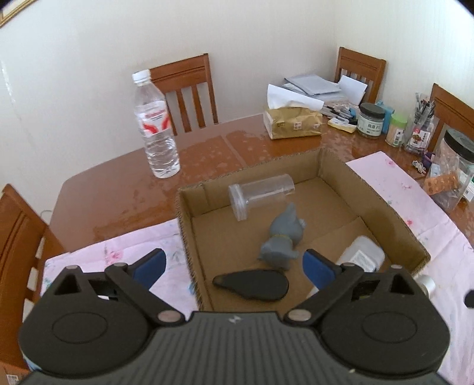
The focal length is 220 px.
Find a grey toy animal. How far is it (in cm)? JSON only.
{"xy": [277, 251], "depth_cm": 23.1}
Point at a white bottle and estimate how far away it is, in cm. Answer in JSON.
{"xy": [152, 115], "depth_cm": 34.9}
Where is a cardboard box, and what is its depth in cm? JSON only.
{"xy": [339, 207], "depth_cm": 32.1}
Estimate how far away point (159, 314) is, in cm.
6.0
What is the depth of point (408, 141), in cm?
41.7
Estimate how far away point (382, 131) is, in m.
0.49
